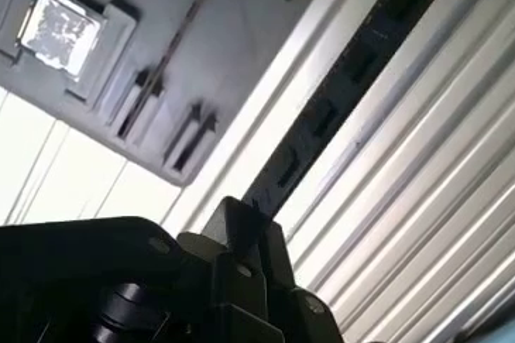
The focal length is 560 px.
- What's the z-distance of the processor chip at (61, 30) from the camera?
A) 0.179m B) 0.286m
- B
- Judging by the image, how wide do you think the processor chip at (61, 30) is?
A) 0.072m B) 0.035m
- B
